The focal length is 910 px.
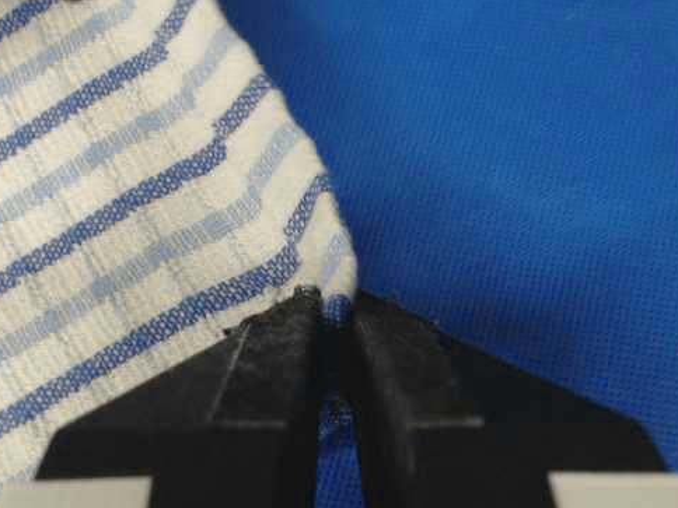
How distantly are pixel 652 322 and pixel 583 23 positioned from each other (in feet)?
0.231

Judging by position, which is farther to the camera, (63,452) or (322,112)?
(322,112)

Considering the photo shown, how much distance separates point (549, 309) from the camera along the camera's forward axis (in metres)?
0.183

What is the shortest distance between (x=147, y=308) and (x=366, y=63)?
0.073m

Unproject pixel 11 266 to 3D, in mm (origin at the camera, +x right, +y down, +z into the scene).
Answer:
(-67, 3, 185)

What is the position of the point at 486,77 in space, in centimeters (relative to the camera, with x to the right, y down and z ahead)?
(3.3, -3.9, 20.3)

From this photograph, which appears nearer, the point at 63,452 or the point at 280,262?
the point at 63,452

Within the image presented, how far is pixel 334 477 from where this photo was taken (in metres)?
0.180

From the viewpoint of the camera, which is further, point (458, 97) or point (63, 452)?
point (458, 97)

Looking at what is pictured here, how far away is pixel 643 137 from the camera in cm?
19.9

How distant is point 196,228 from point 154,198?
0.44 inches

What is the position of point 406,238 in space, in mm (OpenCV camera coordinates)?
(14, -3, 189)

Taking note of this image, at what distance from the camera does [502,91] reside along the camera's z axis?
202 mm

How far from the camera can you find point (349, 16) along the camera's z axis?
0.208m

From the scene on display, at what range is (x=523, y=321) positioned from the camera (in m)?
0.183

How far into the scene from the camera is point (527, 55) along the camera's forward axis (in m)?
0.205

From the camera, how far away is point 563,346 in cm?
18.1

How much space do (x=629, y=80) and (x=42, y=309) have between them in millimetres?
135

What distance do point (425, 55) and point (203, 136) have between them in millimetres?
54

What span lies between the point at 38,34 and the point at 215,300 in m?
0.071

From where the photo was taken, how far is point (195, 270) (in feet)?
0.603
